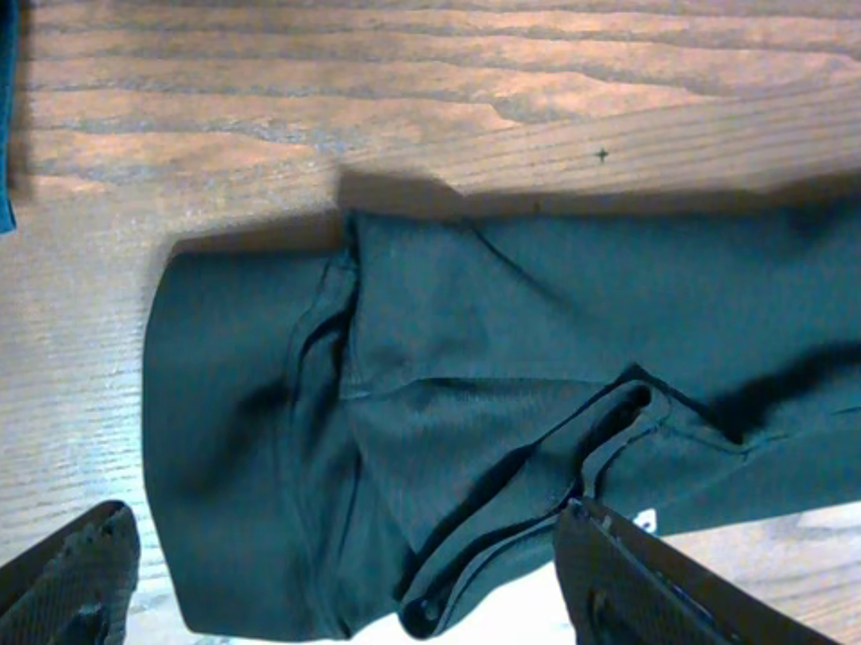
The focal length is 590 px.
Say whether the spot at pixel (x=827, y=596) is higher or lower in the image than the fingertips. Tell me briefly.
The spot at pixel (x=827, y=596) is lower in the image.
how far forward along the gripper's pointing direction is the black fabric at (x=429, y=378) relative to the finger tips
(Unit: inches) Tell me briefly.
It's 5.7in.
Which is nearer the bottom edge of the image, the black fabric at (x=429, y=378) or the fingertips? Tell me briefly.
The fingertips are closer to the bottom edge than the black fabric at (x=429, y=378).
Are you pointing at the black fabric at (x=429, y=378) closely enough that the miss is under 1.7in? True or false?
False.
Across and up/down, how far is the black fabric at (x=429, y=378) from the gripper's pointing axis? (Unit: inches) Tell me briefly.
You'd move 1.4in to the right and 2.3in down.
